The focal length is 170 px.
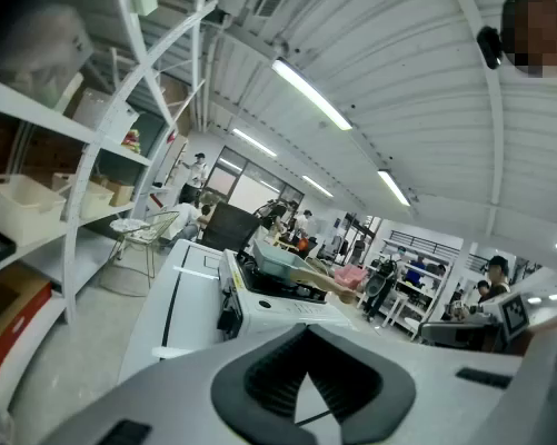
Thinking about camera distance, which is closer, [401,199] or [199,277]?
[199,277]

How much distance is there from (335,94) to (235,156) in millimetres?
3606

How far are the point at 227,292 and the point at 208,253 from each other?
41.5 cm

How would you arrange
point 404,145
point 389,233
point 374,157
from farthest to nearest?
point 389,233, point 374,157, point 404,145

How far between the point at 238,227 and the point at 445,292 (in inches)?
167.98

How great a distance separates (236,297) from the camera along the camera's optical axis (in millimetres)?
269

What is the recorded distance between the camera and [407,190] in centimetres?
294.4

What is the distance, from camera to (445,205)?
2.463 m

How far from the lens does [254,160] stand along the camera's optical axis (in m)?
4.925

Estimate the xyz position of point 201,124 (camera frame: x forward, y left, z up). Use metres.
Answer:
(4.102, 2.054, 2.592)

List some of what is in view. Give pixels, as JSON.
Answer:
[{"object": "pan", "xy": [276, 257]}]

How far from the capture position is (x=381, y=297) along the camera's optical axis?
8.587ft

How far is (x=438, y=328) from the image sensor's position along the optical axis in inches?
5.42

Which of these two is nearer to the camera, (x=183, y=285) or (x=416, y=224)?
(x=183, y=285)

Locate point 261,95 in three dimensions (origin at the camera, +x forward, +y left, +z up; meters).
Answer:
(2.776, 0.369, 2.324)

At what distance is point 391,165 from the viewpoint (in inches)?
104.63

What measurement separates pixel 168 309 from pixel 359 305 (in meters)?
4.078

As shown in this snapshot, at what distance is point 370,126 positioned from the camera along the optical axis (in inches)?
84.26
